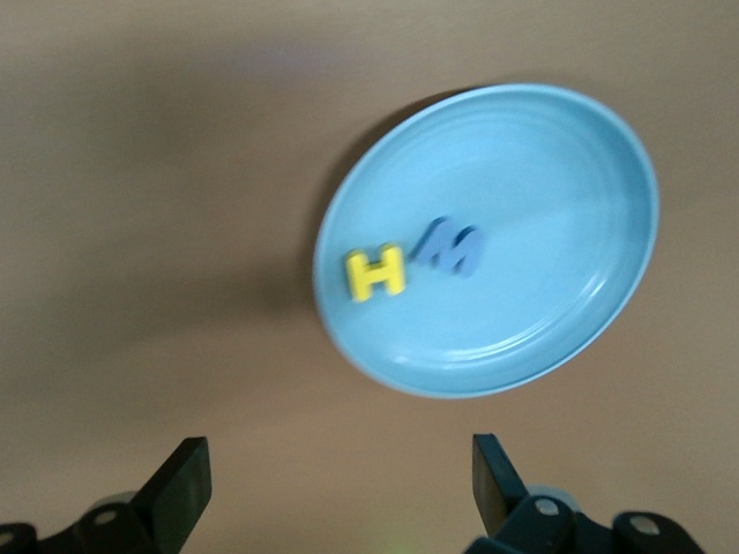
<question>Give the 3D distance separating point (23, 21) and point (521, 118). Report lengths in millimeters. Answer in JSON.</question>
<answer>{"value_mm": 229}</answer>
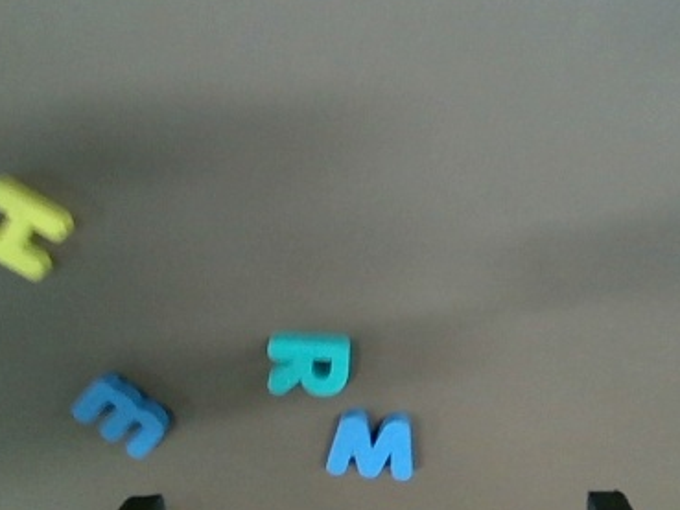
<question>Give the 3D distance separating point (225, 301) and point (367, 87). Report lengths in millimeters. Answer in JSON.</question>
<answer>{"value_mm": 106}</answer>
